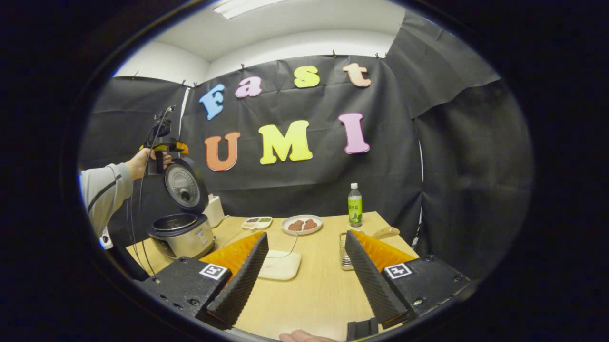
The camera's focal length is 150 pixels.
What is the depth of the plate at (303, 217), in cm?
71.3
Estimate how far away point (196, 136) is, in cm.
92.3
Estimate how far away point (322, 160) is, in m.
0.947
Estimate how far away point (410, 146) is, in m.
0.829
